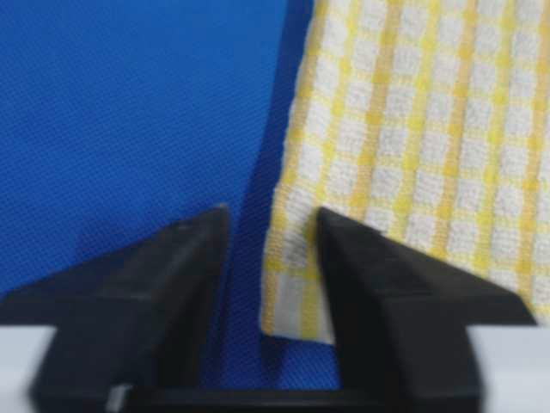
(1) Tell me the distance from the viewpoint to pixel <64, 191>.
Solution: About 15.8 centimeters.
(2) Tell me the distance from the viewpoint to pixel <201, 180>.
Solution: About 16.2 centimeters.
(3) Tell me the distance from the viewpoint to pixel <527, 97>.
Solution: About 17.1 centimeters.
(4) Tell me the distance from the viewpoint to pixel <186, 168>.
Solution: About 16.2 centimeters.
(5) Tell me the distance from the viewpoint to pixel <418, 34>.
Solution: About 17.0 centimeters.
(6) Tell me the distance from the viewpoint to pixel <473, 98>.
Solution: About 17.0 centimeters.
